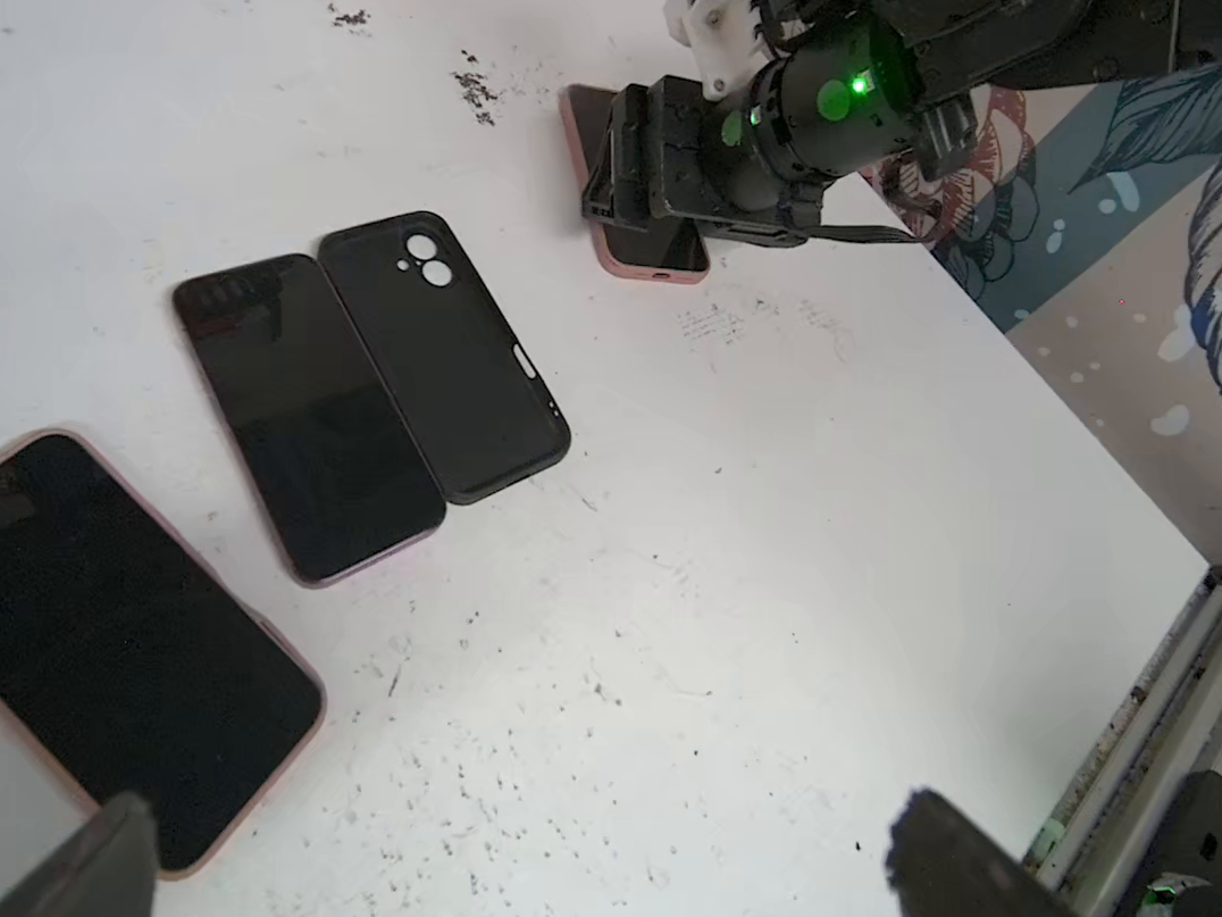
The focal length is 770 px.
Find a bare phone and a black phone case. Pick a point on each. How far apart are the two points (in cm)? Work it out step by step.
Bare phone: at (150, 685), depth ≈ 26.3 cm
Black phone case: at (491, 430), depth ≈ 37.0 cm
Gap in the image plane ≈ 13.7 cm
Depth gap = 37.0 - 26.3 = 10.7 cm
Distance = √(gap in the image plane² + depth gap²) = √(13.7² + 10.7²) = 17.4 cm
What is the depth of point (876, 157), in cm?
31.7
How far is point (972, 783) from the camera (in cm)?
36.1
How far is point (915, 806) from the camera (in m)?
0.09
